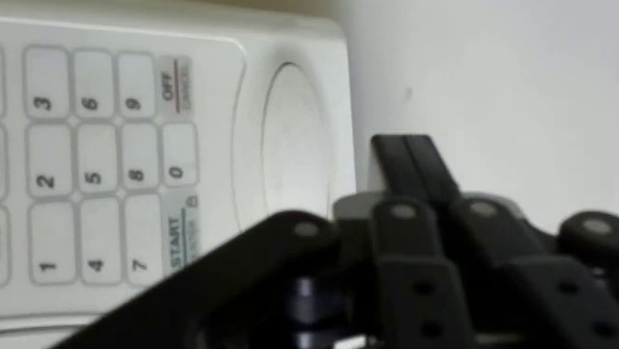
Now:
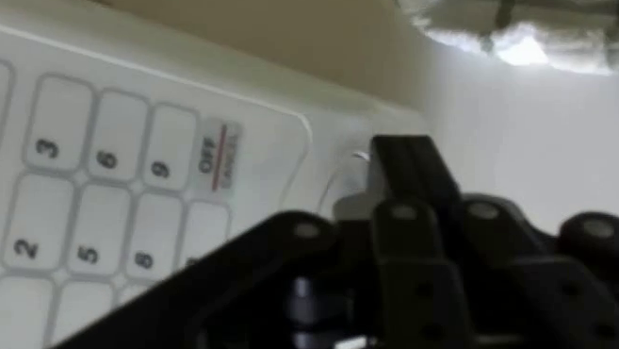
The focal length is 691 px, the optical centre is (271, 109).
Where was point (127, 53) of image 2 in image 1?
[86, 17]
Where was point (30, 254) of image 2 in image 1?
[49, 185]
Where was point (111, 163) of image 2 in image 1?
[94, 106]
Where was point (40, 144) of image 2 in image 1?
[36, 101]
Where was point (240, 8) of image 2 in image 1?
out of view
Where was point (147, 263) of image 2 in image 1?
[139, 177]
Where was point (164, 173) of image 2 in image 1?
[136, 106]
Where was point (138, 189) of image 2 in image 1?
[119, 122]
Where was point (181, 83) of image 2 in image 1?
[133, 33]
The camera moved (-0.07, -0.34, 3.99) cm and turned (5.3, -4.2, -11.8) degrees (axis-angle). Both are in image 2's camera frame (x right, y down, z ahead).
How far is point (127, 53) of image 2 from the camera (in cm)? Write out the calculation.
In image 1: (86, 17)
Lens distortion: small
Corrected for the turn = (86, 17) rotated by (-5.3, 4.2, 11.8) degrees = (156, 52)
Parallax in x = 156 - 127 = 29 px
Pixels from centre = 156 - 271 = -115 px
Depth = (focal length · move right - pixels from centre · move ahead) / parallax = (691 · (-0.07) - (-115) · 3.99) / 29 = (-48.37 - (-458.85)) / 29 = 410.48 / 29 = 14.2 cm
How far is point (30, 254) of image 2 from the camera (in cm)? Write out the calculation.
In image 1: (49, 185)
Lens distortion: small
Corrected for the turn = (49, 185) rotated by (-5.3, 4.2, 11.8) degrees = (84, 206)
Parallax in x = 84 - 30 = 54 px
Pixels from centre = 84 - 271 = -187 px
Depth = (focal length · move right - pixels from centre · move ahead) / parallax = (691 · (-0.07) - (-187) · 3.99) / 54 = (-48.37 - (-746.13)) / 54 = 697.76 / 54 = 12.9 cm
